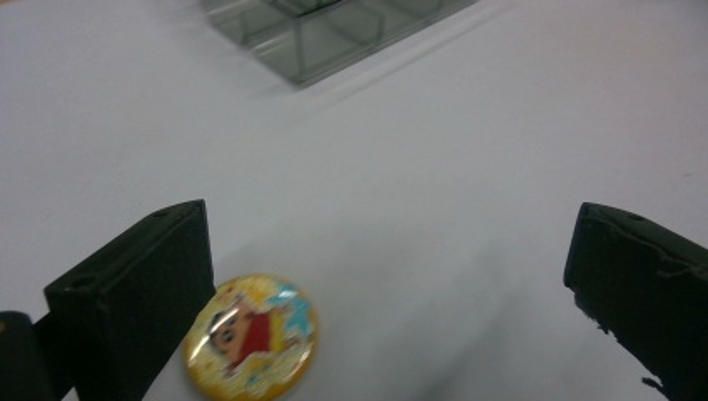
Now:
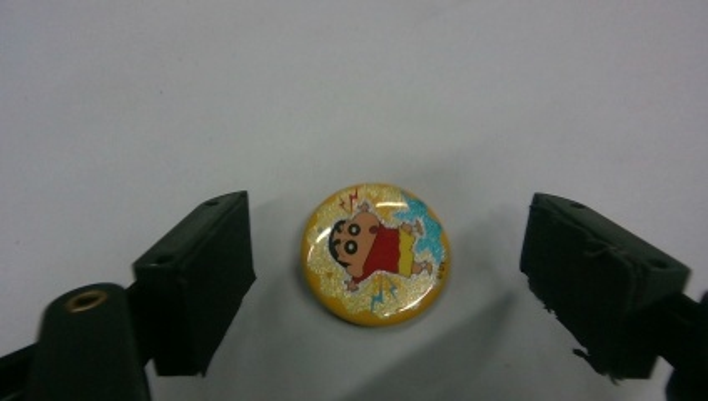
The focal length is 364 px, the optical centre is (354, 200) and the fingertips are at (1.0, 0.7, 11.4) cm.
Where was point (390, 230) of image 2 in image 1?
[262, 315]
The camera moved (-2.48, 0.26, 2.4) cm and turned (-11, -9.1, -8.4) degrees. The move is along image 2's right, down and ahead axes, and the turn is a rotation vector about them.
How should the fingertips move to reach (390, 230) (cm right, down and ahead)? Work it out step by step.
In image 1: (262, 315)
Lens distortion: small
Without the rotation = (262, 315) rotated by (11, 9.1, 8.4) degrees = (314, 230)
Parallax in x = 314 - 390 = -76 px
Pixels from centre = 314 - 354 = -40 px
Depth = (focal length * move right - pixels from centre * move ahead) / parallax = (364 * (-2.48) - (-40) * 2.4) / (-76) = (-902.72 - (-96)) / (-76) = -806.72 / (-76) = 10.6 cm
Right of the camera = (x - centre x) * depth / focal length = (390 - 354) * 10.6 / 364 = 1.0 cm
Down from the camera = (y - centre y) * depth / focal length = (230 - 200) * 10.6 / 364 = 0.9 cm
From the fingertips = (right, down, depth) - fingertips = (1.0, 0.9, 10.6) - (1.0, 0.7, 11.4) = (0.0, 0.2, -0.8) cm
Is that point where the fingertips would close? yes
